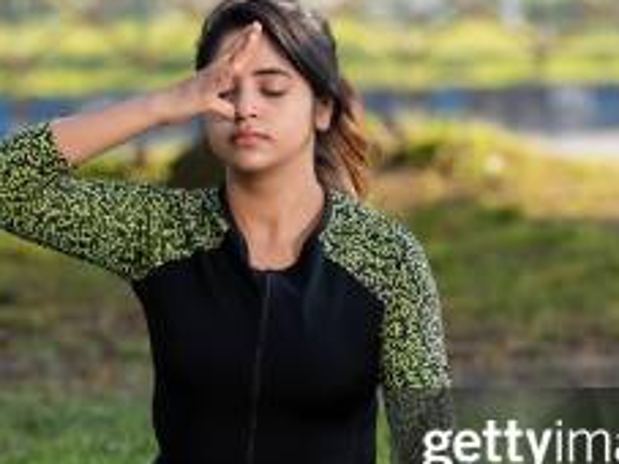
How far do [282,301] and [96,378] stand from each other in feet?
23.2

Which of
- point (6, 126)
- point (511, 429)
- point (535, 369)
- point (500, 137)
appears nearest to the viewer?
point (511, 429)

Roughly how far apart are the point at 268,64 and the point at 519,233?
1214 centimetres

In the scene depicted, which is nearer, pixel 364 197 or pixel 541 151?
pixel 364 197

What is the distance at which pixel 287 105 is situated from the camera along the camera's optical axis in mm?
7136

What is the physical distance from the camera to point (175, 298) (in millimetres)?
7260

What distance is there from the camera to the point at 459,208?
66.9 feet

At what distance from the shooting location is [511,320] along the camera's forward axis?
52.7 ft

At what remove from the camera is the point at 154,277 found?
24.0ft

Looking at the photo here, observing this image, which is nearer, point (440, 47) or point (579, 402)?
point (579, 402)

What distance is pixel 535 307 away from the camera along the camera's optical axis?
16.5 m

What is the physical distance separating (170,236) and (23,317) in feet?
30.5

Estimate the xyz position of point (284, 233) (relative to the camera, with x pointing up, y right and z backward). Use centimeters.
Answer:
(0, -4, -730)

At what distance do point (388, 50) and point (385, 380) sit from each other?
96.4ft

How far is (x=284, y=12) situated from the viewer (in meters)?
7.17

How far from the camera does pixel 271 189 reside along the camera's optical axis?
23.8 feet

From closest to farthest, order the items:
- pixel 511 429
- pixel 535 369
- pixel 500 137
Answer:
pixel 511 429
pixel 535 369
pixel 500 137

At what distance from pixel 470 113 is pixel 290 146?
26.9 m

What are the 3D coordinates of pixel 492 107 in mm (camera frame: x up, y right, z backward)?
(854, 1258, -34755)

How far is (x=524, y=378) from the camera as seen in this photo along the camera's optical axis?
46.0 ft

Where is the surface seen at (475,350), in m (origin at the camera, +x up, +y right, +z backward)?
(-0.35, 0.50, -15.07)

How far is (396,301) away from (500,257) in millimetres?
11286

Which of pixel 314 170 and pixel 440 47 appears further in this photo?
pixel 440 47
